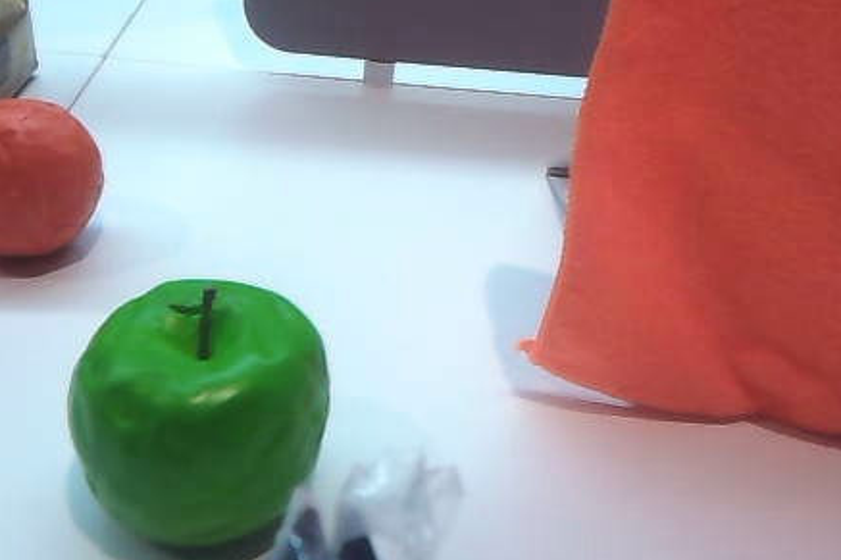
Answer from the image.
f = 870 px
**Which is farther out, the cloth at pixel column 799, row 120 or the green apple at pixel column 199, row 410?**
The cloth.

**Before the grasp: does the green apple at pixel column 199, row 410 fit within a 100 mm grip aperture?**
Yes.

**Q: distance between the orange ball at pixel column 12, row 176 and the cloth at pixel column 799, row 120?**
313 mm.

